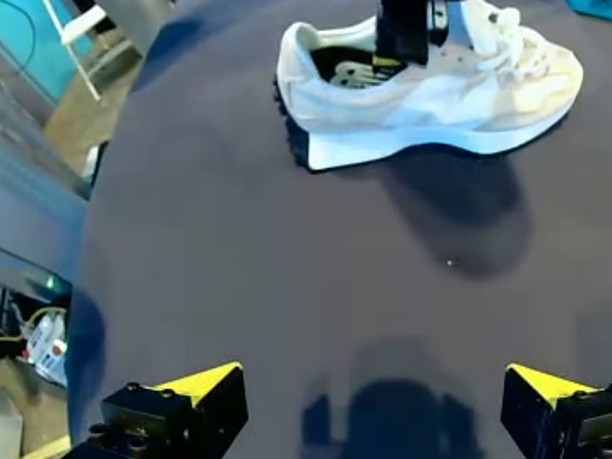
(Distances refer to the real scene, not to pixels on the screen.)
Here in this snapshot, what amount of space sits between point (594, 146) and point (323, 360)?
328mm

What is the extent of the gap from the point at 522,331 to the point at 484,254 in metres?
0.070

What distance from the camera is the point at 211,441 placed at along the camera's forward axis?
83 mm

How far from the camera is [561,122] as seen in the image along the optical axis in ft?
0.935

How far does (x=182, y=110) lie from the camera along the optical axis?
1.328 ft

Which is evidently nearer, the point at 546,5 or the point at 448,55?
the point at 448,55

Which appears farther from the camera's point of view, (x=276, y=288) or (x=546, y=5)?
(x=546, y=5)

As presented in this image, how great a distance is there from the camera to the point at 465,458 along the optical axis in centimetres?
20.9

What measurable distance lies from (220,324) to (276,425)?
9.6cm

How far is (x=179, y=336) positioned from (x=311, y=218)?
159 mm

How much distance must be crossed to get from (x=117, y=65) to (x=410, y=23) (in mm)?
2310

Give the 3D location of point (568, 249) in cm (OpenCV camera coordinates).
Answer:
(21.6, 1.6, 24.3)

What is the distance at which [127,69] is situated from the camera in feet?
5.987

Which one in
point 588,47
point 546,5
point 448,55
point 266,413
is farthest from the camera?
point 546,5

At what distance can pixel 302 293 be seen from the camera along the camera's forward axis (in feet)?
0.942

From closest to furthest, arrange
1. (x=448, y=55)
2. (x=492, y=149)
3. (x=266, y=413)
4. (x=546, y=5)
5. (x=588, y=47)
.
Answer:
(x=448, y=55)
(x=266, y=413)
(x=492, y=149)
(x=588, y=47)
(x=546, y=5)

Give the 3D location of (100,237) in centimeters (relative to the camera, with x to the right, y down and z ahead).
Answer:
(-23.8, 0.7, 36.6)

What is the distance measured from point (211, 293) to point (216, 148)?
152mm

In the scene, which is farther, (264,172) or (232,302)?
(264,172)

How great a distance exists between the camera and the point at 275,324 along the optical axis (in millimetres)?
283

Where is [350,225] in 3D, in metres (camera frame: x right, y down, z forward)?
(0.037, -0.004, 0.298)

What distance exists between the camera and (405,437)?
0.227 m

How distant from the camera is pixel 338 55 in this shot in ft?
0.900
